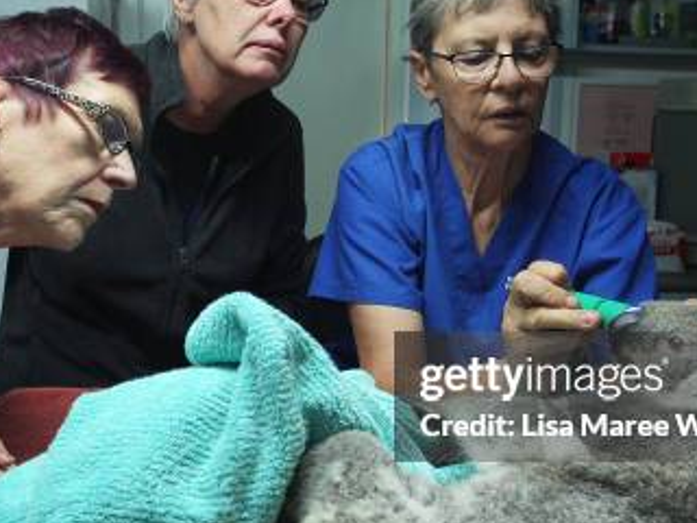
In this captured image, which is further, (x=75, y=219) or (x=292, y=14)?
(x=292, y=14)

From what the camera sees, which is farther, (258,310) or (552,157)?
(552,157)

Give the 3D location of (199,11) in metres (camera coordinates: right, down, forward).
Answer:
(-0.23, -0.38, 1.42)

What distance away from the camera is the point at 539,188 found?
1.31 meters

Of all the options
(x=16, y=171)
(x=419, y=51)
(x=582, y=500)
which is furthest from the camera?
(x=419, y=51)

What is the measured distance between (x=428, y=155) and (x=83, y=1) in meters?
1.82

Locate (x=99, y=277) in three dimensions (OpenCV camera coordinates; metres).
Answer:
(-0.39, 0.03, 1.45)

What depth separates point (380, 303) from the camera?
1.26m

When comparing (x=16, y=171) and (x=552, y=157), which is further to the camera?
(x=552, y=157)

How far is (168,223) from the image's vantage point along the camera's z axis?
4.81ft

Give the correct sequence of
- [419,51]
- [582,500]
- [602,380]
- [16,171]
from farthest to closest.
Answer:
1. [419,51]
2. [16,171]
3. [602,380]
4. [582,500]

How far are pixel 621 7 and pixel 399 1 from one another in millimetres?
794

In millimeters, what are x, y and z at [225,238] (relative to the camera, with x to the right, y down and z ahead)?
(-196, -36, 1494)

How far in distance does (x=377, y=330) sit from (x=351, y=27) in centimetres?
255

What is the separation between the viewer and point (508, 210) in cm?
130

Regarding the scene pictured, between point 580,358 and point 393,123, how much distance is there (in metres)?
2.93

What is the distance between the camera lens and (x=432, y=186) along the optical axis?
4.33 feet

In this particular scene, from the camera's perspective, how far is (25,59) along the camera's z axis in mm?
923

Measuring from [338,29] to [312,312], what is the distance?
2293 mm

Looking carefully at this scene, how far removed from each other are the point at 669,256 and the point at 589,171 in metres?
1.60

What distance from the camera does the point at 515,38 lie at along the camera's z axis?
1.23 m

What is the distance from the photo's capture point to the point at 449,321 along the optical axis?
1.29 m

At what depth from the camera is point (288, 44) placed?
1418mm
